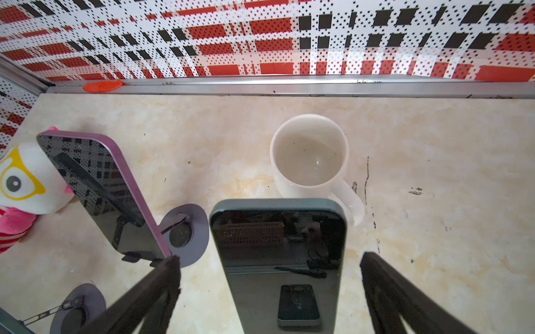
gripper-frame vertical shift to the phone at (279, 240): up by 1.1 cm
in-plane offset from the tool axis to the mug at (309, 134): right by 4.9 cm, up by 1.5 cm
the grey round-based stand at (184, 227) horizontal offset from tool tip: left by 12.3 cm
sideways offset of the phone at (279, 240) from fingertips: right by 0.6 cm
